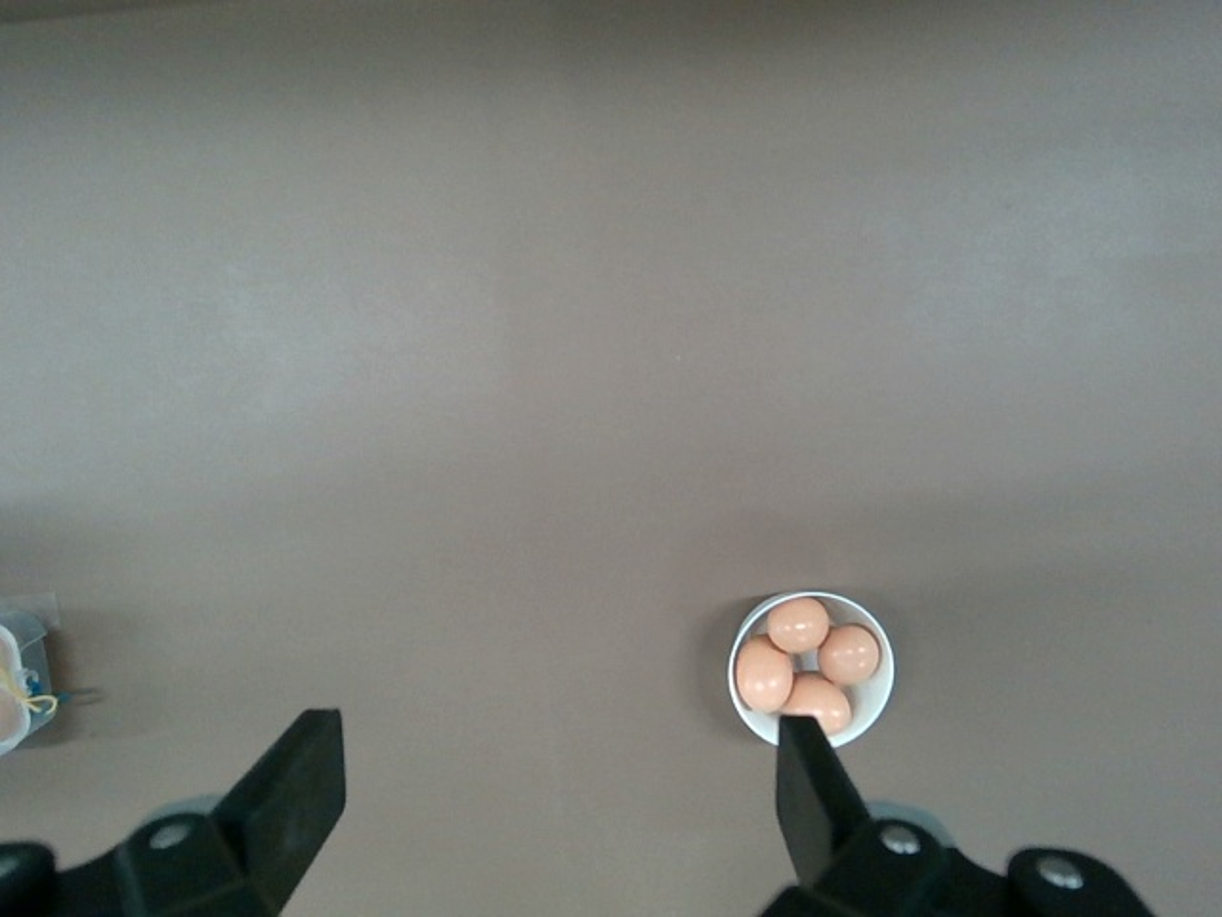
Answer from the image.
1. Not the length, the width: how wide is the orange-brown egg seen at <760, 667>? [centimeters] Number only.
4.0
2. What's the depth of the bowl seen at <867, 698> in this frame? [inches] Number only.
21.0
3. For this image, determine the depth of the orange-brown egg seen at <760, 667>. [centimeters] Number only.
52.3
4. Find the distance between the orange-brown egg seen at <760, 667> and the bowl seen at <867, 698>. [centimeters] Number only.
8.5
